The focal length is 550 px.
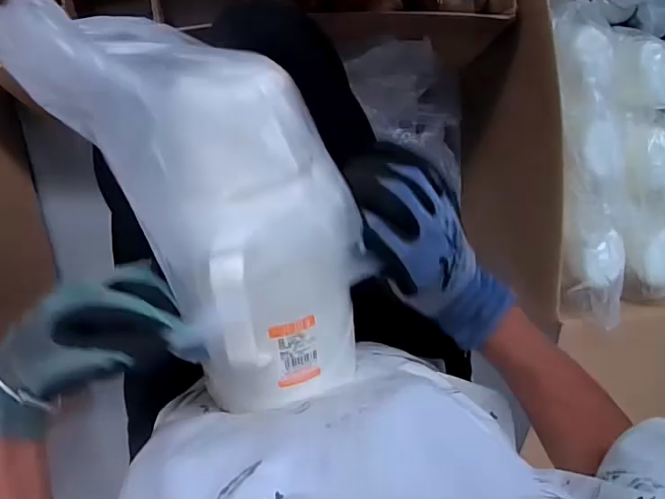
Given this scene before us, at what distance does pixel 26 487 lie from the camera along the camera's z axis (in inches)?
12.02

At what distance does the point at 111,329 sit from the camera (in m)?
0.300

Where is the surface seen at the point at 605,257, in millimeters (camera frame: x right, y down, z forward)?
(369, 4, 666)

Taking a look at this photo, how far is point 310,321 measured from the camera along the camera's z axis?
0.370 metres

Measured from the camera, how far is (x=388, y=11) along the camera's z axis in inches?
26.43

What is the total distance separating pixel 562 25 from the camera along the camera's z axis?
2.052 ft

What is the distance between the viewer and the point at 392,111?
0.758 meters

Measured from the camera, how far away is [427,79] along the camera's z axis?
2.450 feet

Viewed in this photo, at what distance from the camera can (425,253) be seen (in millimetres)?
376

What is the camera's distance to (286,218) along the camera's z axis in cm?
31.0
